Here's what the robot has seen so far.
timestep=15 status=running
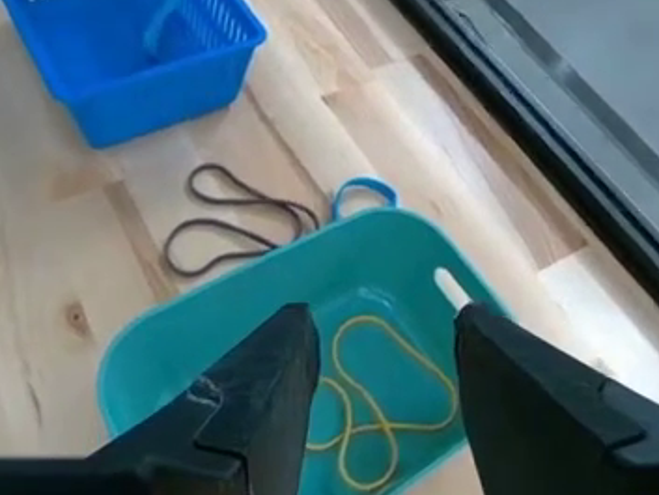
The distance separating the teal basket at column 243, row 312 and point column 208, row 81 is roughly 0.134 metres.
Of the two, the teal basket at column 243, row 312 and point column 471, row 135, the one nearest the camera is the teal basket at column 243, row 312.
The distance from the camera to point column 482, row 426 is 0.091 metres.
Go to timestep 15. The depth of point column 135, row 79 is 0.292 metres.
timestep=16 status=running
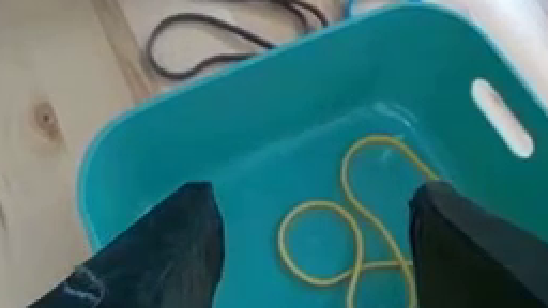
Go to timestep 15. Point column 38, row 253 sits 0.299 metres from the camera.
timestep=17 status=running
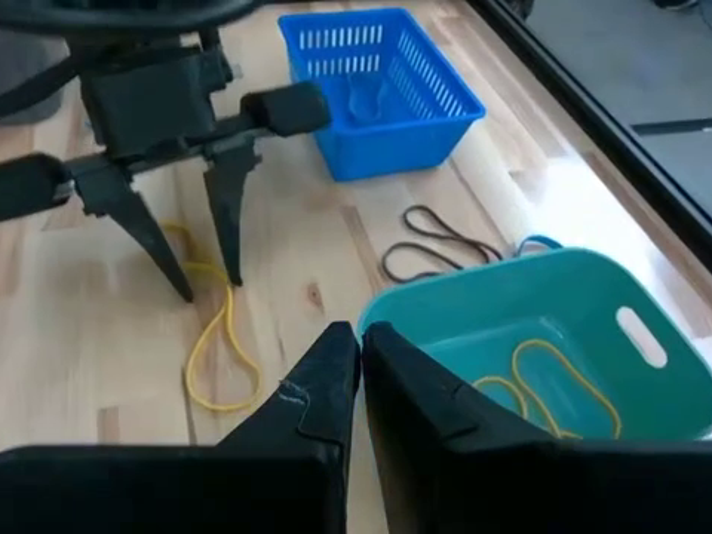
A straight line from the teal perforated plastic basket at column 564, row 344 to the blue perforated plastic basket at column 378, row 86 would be 0.265 metres long.
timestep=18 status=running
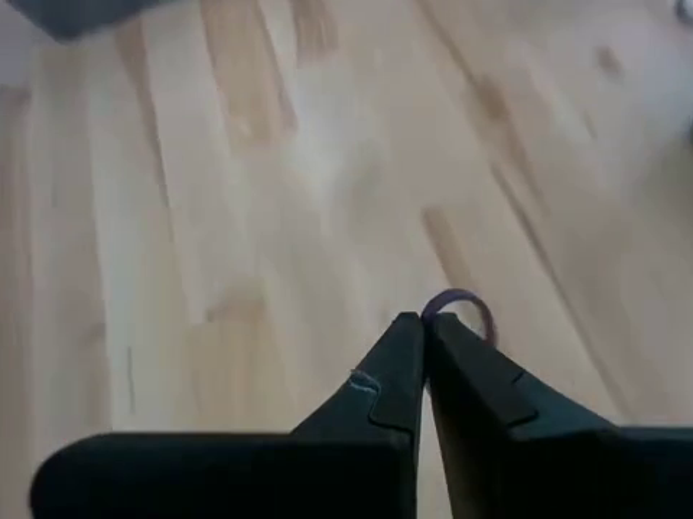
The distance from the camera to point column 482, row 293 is 0.214 metres.
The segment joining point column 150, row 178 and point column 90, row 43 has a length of 0.146 metres.
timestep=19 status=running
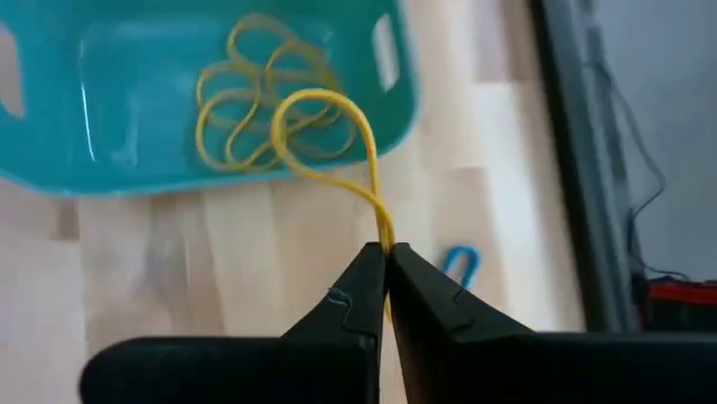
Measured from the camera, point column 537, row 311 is 0.223 metres away.
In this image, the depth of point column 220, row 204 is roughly 0.184 metres.
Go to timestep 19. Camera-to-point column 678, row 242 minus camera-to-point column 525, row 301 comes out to 1.157 metres.
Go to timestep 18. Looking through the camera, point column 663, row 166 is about 0.212 metres away.
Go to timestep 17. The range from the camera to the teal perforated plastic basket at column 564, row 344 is 0.294 metres.
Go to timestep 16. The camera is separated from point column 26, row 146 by 0.273 metres.
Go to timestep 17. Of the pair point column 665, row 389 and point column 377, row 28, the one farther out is point column 377, row 28.
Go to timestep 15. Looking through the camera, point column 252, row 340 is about 0.088 metres away.
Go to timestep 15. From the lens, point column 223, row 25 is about 0.351 metres away.
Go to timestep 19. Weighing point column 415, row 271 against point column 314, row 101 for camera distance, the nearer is point column 415, row 271.
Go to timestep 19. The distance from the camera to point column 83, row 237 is 0.167 metres.
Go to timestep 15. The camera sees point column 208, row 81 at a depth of 0.325 metres.
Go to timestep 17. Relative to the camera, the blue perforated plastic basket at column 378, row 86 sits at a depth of 0.427 metres.
